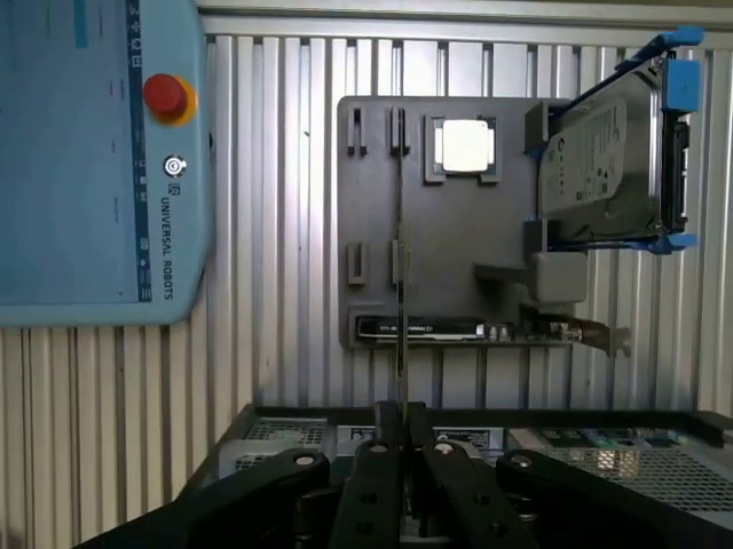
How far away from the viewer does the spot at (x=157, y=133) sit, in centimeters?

34 centimeters

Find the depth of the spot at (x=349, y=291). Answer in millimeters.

387 millimeters

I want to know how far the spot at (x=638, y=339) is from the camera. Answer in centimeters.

40 centimeters

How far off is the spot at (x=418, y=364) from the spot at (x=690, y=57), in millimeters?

366 millimeters

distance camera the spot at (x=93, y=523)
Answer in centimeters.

39 centimeters

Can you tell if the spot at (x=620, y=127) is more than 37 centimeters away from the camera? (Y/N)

N

